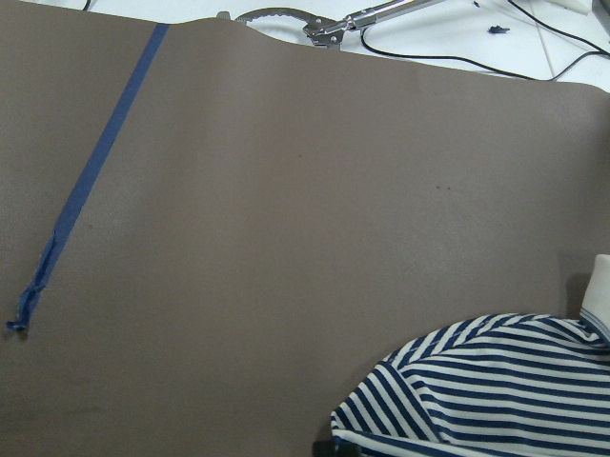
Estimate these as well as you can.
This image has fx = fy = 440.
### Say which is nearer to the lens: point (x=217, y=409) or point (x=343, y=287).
point (x=217, y=409)

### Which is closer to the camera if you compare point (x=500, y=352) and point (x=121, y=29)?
point (x=500, y=352)

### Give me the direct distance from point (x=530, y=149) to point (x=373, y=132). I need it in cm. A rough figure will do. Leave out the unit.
11

